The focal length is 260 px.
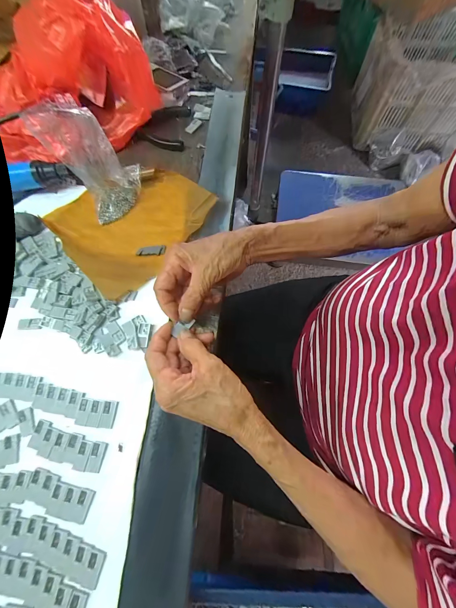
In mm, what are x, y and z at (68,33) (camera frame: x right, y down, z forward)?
(-214, -361, 346)

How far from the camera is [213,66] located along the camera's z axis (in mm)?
500

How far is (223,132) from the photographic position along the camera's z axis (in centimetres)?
43.8

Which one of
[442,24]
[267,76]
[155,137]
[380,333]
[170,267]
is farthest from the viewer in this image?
[442,24]

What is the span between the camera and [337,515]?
0.646ft

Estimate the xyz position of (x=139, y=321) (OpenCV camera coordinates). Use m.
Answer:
(-0.104, 0.021, 0.305)

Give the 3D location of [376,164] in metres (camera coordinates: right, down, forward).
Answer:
(0.739, -0.693, 1.287)

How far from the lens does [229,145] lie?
0.428m

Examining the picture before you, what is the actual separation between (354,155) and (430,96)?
14.93 inches

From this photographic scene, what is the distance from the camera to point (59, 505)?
0.251m

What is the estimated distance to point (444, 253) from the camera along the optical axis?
20.2 cm

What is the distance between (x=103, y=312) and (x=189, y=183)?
0.685ft

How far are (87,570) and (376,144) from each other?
1633mm

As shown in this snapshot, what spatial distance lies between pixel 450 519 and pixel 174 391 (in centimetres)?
19.9

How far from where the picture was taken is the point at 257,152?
1177 mm

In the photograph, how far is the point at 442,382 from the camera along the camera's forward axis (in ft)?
0.578

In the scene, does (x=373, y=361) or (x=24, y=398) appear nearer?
(x=373, y=361)

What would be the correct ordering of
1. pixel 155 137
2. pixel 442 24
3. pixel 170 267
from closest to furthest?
1. pixel 170 267
2. pixel 155 137
3. pixel 442 24

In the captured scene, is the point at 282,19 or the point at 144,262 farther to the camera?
the point at 282,19

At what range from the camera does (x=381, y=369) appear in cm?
22.7

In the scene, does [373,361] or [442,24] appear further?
[442,24]

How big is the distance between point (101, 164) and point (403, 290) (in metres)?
0.389

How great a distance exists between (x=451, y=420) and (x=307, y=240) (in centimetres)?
21.1
